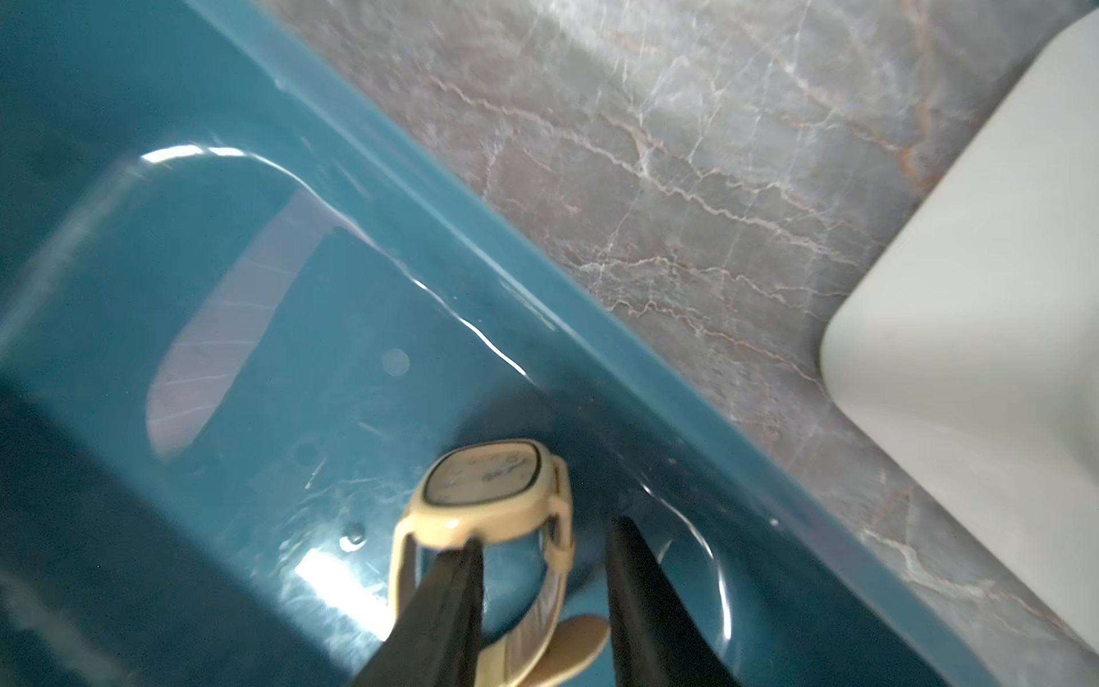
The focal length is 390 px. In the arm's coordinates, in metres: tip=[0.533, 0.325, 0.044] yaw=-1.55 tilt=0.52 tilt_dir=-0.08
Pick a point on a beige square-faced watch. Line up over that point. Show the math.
Beige square-faced watch: at (494, 492)
Going straight down, the gripper lands at: (544, 554)
Offset right in the picture ≈ -0.011 m
Offset up in the picture ≈ 0.019 m
Picture right, in the arm's axes = (cos(yaw), sin(yaw)) = (cos(-1.55), sin(-1.55)) = (0.021, -1.000)
Picture up, in the arm's axes = (-sin(yaw), cos(yaw)) = (1.000, 0.021)
Move = offset right × picture right + offset up × picture up = -0.011 × (0.021, -1.000) + 0.019 × (1.000, 0.021) = (0.019, 0.011) m
Target = tip + move = (0.533, 0.325) + (0.019, 0.011) = (0.552, 0.336) m
Distance to move = √(0.019² + 0.011²) = 0.022 m
Lined up before moving (within 0.02 m)? 0.022 ≥ 0.02, so no
